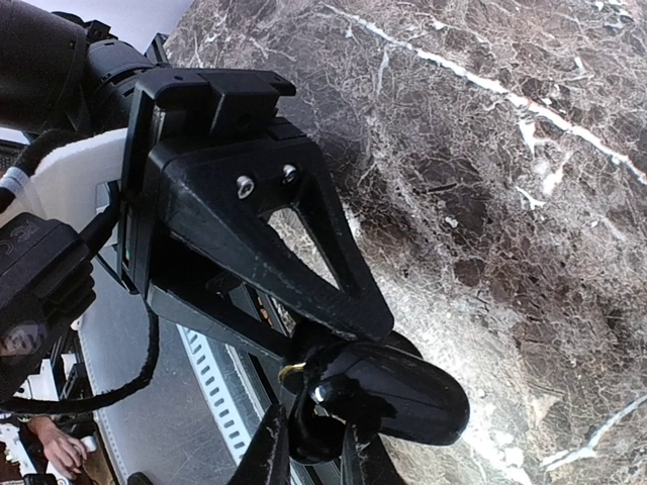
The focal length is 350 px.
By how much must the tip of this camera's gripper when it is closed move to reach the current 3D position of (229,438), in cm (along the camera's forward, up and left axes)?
(18.0, -12.4, 7.6)

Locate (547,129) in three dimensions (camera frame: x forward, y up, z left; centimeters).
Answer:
(14.9, 6.0, -12.4)

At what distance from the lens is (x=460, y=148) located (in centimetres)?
17.9

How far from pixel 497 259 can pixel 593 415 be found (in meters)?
0.102

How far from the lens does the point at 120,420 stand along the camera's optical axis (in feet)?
1.401

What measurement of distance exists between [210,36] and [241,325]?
14.57 inches

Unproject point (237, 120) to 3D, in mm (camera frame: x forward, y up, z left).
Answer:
(107, 40, 25)

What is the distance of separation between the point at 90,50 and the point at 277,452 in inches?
7.57

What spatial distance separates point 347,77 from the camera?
0.750 feet

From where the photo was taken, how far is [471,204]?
0.571 feet

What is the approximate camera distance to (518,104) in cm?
15.9

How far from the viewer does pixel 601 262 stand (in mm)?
130

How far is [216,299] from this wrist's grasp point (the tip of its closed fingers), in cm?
5.5

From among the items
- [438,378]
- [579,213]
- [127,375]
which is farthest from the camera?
[127,375]

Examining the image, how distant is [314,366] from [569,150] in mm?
164

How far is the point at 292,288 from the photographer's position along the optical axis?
0.096 metres

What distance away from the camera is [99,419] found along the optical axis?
19.31 inches

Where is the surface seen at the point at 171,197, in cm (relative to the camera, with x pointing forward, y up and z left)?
(9.1, 1.3, 4.0)

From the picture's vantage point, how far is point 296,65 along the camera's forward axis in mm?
259

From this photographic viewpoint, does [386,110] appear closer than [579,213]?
No

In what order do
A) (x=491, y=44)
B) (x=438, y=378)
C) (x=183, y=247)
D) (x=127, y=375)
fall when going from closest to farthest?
(x=438, y=378) < (x=183, y=247) < (x=491, y=44) < (x=127, y=375)

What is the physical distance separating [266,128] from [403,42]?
5.73 inches

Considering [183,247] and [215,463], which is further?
[215,463]

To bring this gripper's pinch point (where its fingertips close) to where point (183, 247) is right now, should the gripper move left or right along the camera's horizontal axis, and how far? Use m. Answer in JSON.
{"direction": "left", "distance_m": 0.047}

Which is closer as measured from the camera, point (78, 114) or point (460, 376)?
point (78, 114)

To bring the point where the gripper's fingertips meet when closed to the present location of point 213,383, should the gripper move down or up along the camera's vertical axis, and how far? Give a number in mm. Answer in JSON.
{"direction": "down", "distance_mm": 76}

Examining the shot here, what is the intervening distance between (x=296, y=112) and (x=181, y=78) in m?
0.174
